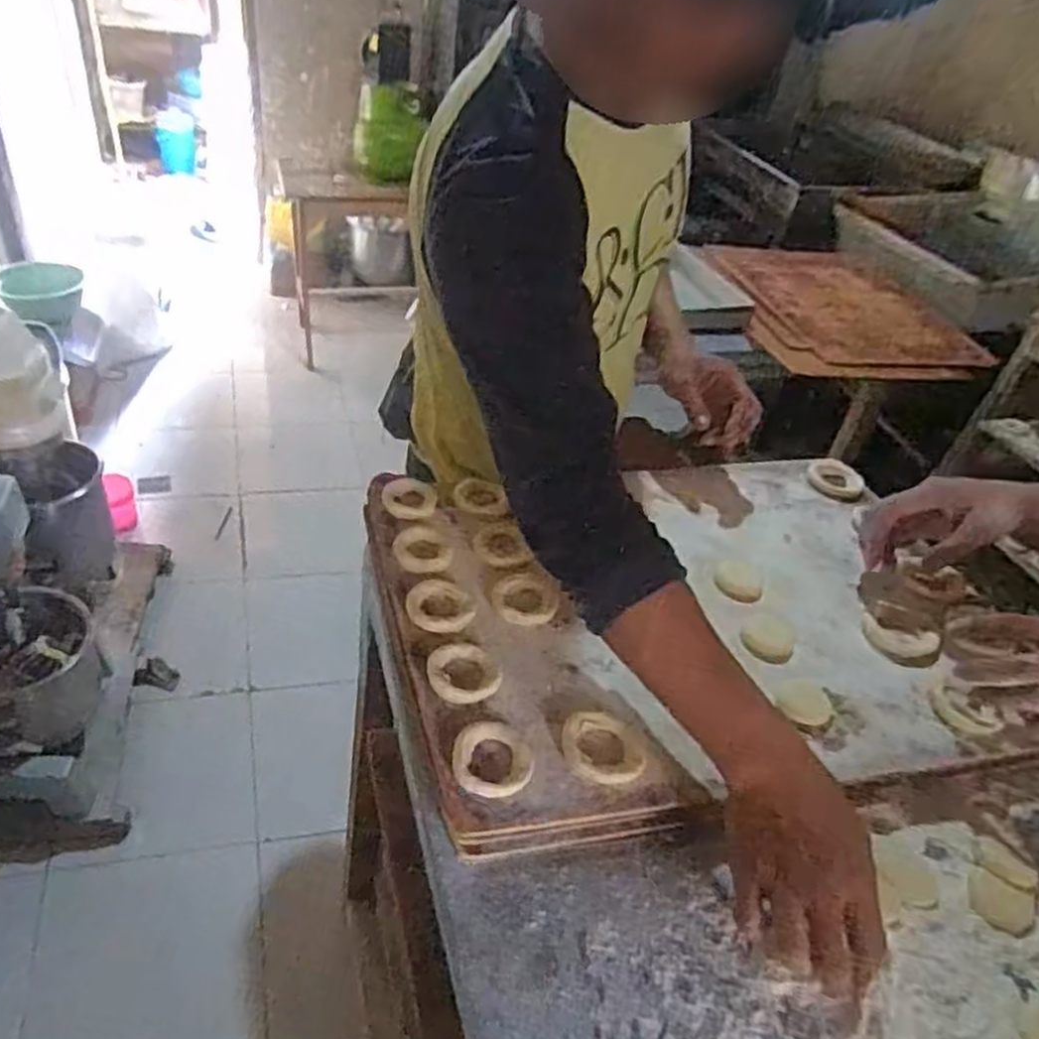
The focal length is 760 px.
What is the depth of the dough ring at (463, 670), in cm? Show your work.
Opposite edges: (426, 675), (500, 675)
Real size ≈ 6.4 cm
Size in pixels = 500 - 426 = 74 px
Distance from the camera = focal length × real size / size in pixels = 760 × 6.4 / 74 = 65.7 cm
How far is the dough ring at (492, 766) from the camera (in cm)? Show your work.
Opposite edges: (451, 762), (534, 762)
Real size ≈ 6.5 cm
Size in pixels = 534 - 451 = 83 px
Distance from the camera = focal length × real size / size in pixels = 760 × 6.5 / 83 = 59.5 cm
